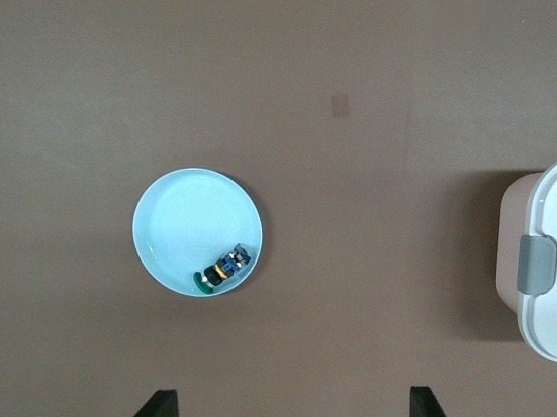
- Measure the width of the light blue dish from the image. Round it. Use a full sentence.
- The breadth of the light blue dish is about 19 centimeters.
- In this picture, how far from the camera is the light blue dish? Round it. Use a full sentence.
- The distance between the lens and the light blue dish is 56 centimeters.
